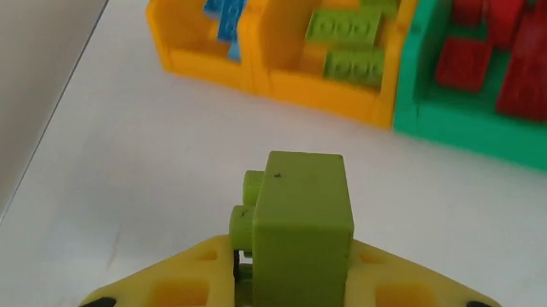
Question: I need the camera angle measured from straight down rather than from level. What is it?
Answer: 29°

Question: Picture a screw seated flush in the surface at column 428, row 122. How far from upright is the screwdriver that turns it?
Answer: 47°

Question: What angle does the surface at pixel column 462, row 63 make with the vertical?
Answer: 79°

